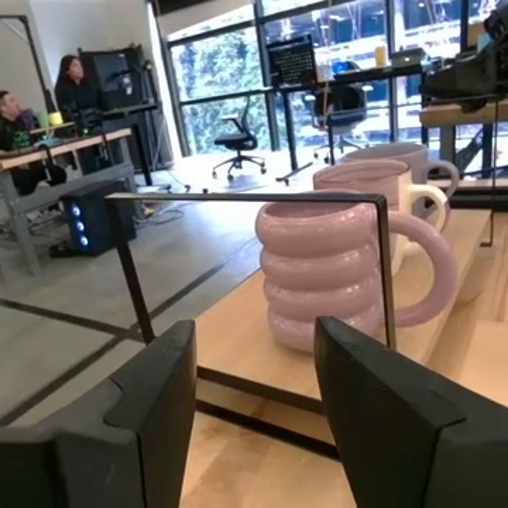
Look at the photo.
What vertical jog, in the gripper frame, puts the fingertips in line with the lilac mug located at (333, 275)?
0.058 metres down.

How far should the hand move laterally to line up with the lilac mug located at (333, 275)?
0.071 metres to the right.

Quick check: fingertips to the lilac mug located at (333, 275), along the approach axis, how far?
0.184 metres.

